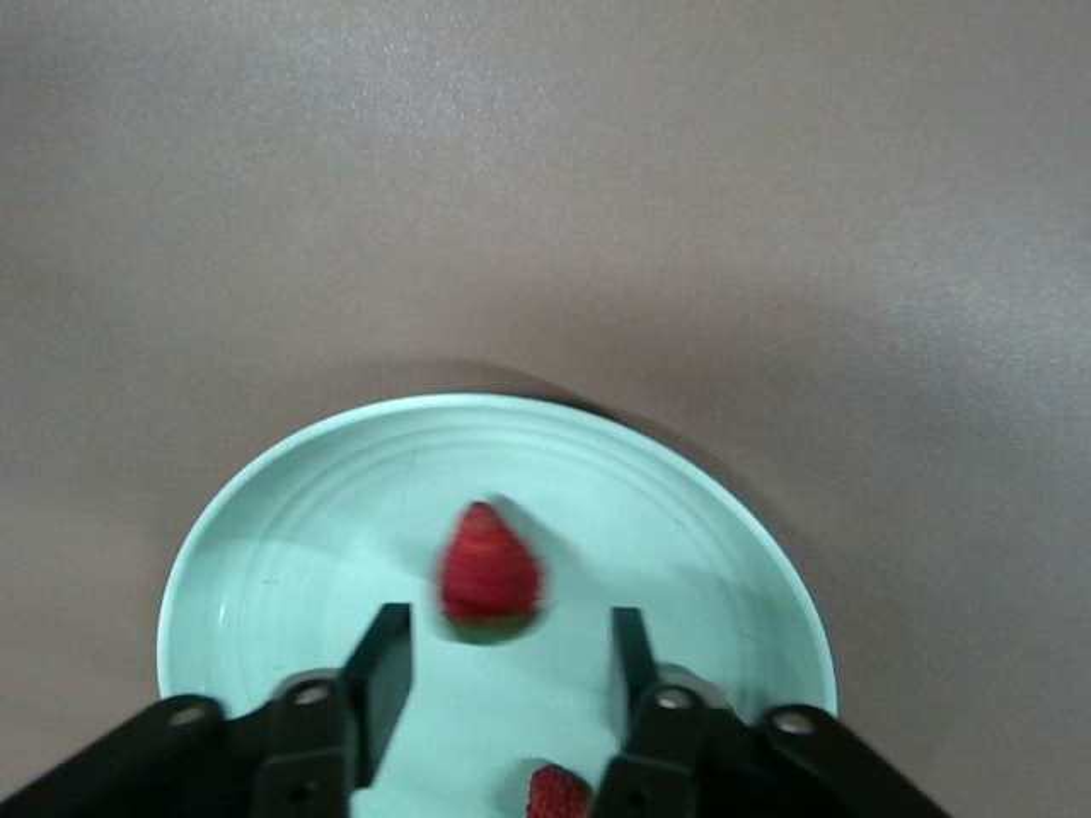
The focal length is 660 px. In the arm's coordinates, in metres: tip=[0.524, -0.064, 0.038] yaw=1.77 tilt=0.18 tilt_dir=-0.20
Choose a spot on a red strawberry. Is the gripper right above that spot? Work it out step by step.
Red strawberry: pixel (490, 578)
Going straight down, the gripper lands at: (520, 612)
Offset right in the picture ~ -0.009 m
Offset up in the picture ~ 0.012 m
Picture right, in the arm's axes = (cos(yaw), sin(yaw)) = (cos(1.77), sin(1.77)) = (-0.198, 0.980)
Picture up, in the arm's axes = (-sin(yaw), cos(yaw)) = (-0.980, -0.198)
Move = offset right * picture right + offset up * picture up = -0.009 * (-0.198, 0.980) + 0.012 * (-0.980, -0.198) = (-0.010, -0.011) m
Goal = tip + move = (0.524, -0.064) + (-0.010, -0.011) = (0.514, -0.075) m
Length of the move = sqrt((-0.010)**2 + (-0.011)**2) = 0.015 m
Lined up (within 0.02 m)? 0.015 < 0.02, so yes
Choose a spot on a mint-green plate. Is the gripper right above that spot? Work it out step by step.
Mint-green plate: pixel (331, 529)
Going straight down, the gripper lands at: (520, 612)
Offset right in the picture ~ -0.060 m
Offset up in the picture ~ 0.018 m
Picture right, in the arm's axes = (cos(yaw), sin(yaw)) = (cos(1.77), sin(1.77)) = (-0.198, 0.980)
Picture up, in the arm's axes = (-sin(yaw), cos(yaw)) = (-0.980, -0.198)
Move = offset right * picture right + offset up * picture up = -0.060 * (-0.198, 0.980) + 0.018 * (-0.980, -0.198) = (-0.006, -0.062) m
Goal = tip + move = (0.524, -0.064) + (-0.006, -0.062) = (0.518, -0.126) m
Length of the move = sqrt((-0.006)**2 + (-0.062)**2) = 0.062 m
Lined up (within 0.02 m)? 0.062 >= 0.02, so no
